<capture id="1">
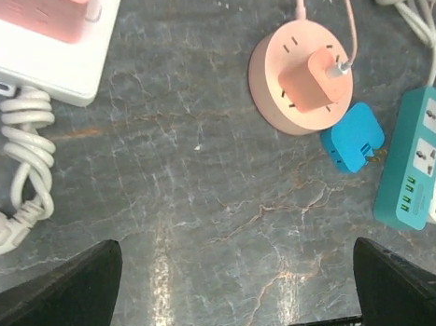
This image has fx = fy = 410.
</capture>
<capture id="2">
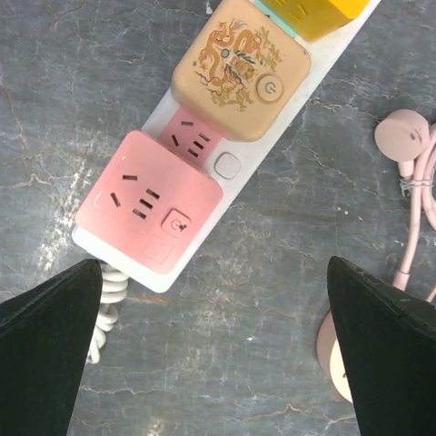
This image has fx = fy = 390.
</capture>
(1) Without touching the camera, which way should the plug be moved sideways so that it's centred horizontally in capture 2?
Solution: Right
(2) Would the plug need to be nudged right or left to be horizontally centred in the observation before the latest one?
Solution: Left
